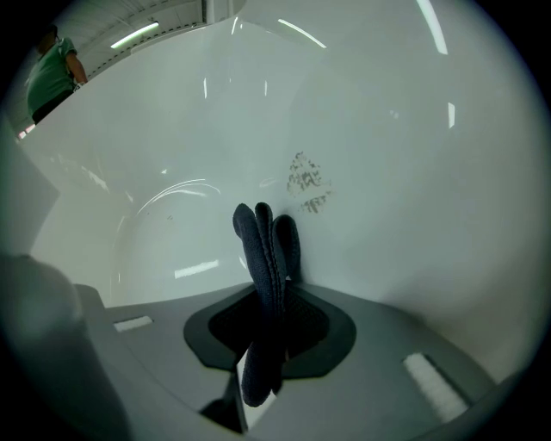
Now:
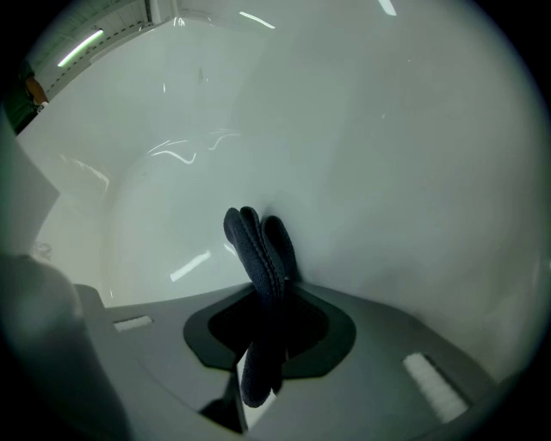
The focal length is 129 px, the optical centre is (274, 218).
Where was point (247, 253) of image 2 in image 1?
moved
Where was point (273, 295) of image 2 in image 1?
on the gripper
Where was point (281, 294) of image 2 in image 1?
on the gripper
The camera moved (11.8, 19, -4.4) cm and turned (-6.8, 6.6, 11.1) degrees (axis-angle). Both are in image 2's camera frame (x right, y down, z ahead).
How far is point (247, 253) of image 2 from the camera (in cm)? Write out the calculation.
Same point in image 1: it moved, so can't triangulate
Estimated depth ≈ 9.5 cm
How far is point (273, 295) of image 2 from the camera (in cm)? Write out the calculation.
Same point in image 1: it moves with the camera, so can't triangulate
Estimated depth ≈ 8.9 cm
